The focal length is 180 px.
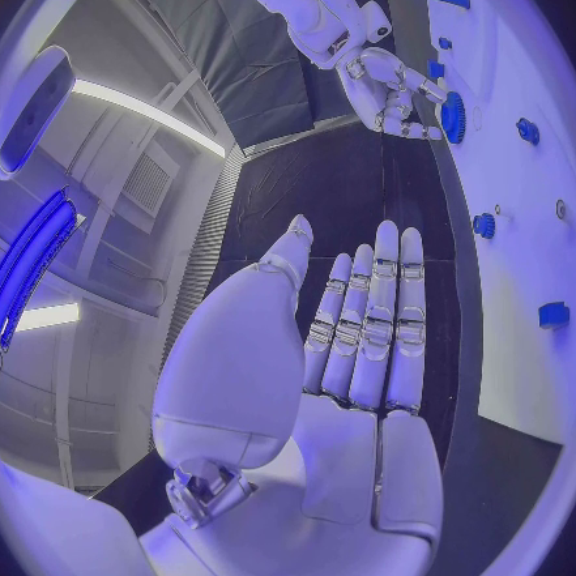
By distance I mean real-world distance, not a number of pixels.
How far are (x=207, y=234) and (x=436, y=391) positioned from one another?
168.8 cm

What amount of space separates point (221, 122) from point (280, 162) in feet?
5.31

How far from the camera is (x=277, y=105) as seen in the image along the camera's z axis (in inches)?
36.53

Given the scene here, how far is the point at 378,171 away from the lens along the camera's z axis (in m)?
0.75

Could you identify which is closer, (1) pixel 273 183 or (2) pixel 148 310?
(1) pixel 273 183

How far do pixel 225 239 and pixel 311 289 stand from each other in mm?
767

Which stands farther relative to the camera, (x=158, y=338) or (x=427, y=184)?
(x=158, y=338)

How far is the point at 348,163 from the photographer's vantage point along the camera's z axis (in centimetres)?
84.4

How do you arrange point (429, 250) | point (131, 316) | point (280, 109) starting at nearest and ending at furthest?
point (429, 250)
point (280, 109)
point (131, 316)

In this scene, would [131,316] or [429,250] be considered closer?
[429,250]

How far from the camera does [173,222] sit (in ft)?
5.23

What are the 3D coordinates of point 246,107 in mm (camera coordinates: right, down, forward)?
(-277, -976, 950)

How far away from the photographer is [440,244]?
0.55 meters

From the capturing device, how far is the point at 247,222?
3.699 feet

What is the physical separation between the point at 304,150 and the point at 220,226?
2.580ft

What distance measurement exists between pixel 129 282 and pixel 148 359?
24.47 inches

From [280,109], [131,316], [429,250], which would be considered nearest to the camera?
[429,250]

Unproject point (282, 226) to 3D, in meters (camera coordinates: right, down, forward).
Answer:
(-0.028, -0.269, 0.952)

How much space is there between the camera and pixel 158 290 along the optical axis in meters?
1.48

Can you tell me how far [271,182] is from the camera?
111.0 centimetres

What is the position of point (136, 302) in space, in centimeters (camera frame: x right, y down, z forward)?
(-146.3, 11.0, 134.8)

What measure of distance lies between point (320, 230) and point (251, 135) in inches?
34.24

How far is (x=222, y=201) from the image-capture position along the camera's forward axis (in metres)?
1.41
